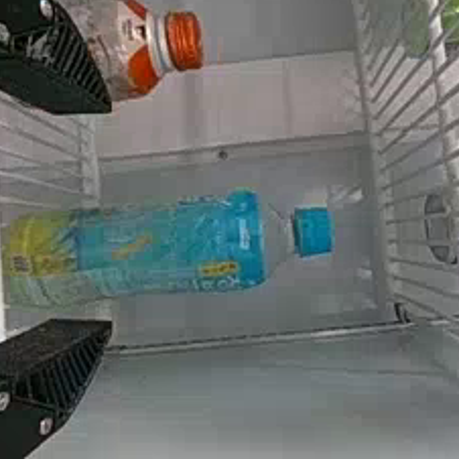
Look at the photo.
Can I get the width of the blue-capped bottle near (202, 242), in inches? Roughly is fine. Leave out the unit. 2
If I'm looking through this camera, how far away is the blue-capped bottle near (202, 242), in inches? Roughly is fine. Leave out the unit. 10
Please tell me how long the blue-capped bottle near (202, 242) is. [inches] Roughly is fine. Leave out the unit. 8
